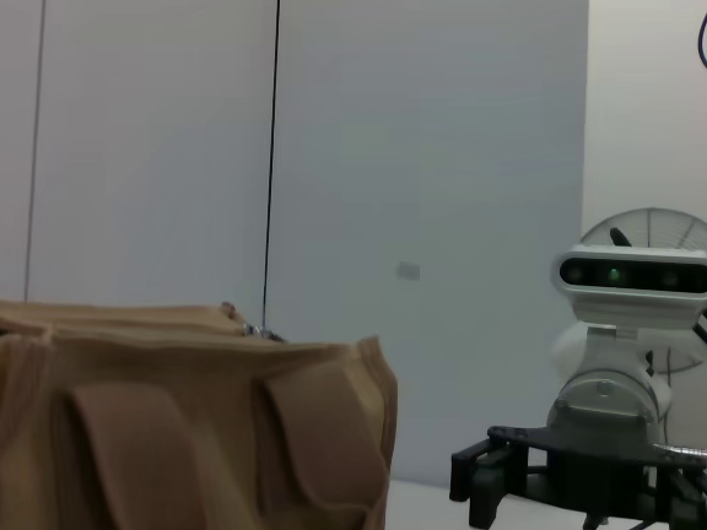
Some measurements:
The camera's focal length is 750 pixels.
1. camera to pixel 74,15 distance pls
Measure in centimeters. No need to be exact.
About 66 centimeters from the camera.
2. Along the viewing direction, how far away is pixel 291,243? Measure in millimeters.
I'd say 995 millimeters.
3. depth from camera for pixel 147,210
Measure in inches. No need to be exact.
It's 30 inches away.
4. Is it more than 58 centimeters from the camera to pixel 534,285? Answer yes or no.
yes
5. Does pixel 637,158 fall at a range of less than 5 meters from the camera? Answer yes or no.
yes
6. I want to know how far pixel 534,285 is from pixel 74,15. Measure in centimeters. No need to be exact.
Straight line: 56 centimeters.
